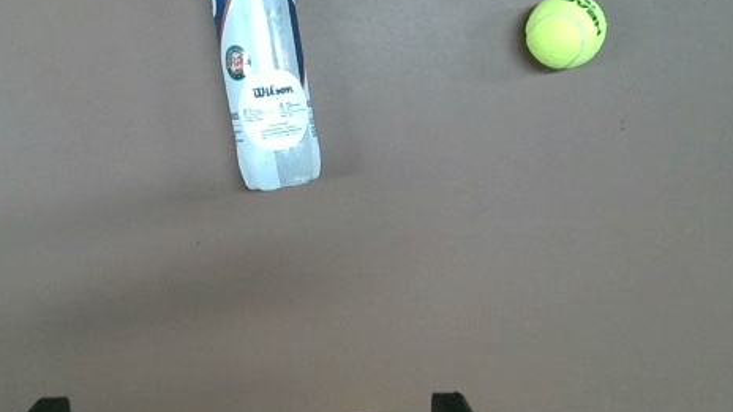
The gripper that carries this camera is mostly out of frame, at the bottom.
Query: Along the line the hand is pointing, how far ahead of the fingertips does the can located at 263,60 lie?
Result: 14.8 in.
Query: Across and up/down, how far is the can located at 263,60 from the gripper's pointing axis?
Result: 0.4 in to the left, 4.7 in up.
